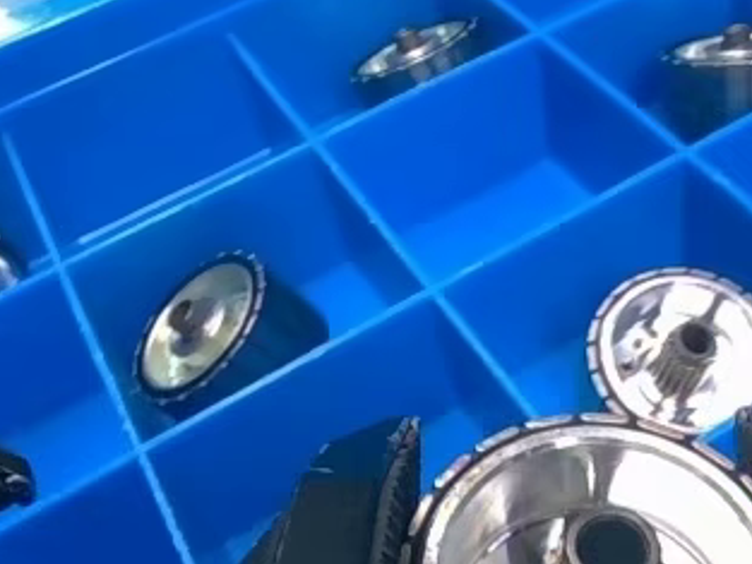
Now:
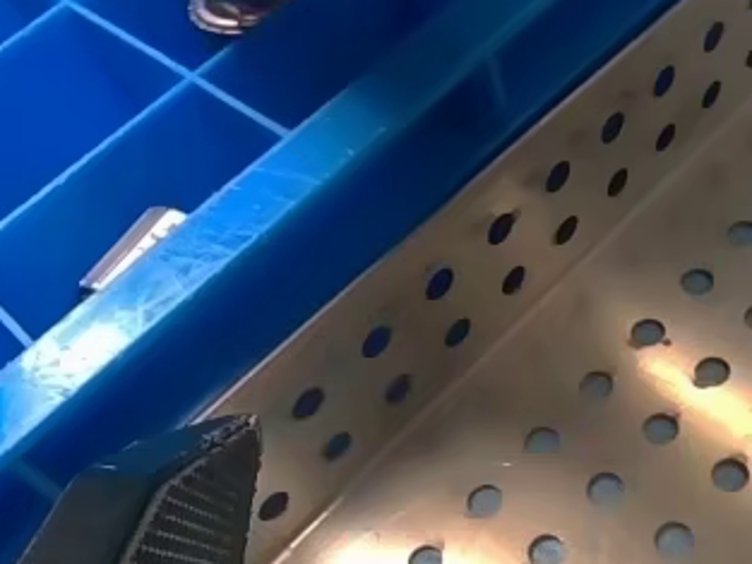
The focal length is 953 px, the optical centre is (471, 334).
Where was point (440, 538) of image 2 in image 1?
out of view
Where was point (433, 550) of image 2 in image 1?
out of view
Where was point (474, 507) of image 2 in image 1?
out of view
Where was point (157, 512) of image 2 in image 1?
on the gripper
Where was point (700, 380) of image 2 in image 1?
out of view
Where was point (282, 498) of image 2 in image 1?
out of view
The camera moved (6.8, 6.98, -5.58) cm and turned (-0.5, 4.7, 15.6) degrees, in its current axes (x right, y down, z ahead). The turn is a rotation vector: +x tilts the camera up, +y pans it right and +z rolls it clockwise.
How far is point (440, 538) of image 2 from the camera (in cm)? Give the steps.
Match in image 1: out of view, so can't triangulate
Depth by eye ≈ 18.2 cm
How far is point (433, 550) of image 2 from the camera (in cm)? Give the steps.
Match in image 1: out of view, so can't triangulate
Depth by eye ≈ 18.1 cm
